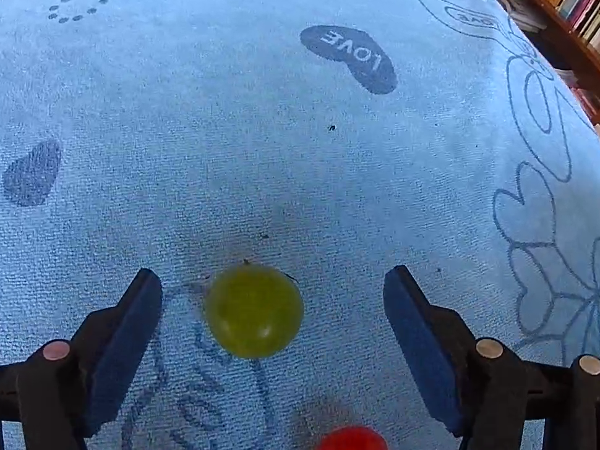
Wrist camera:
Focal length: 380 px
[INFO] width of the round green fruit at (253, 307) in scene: 0.034 metres
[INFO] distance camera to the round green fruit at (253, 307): 0.122 metres
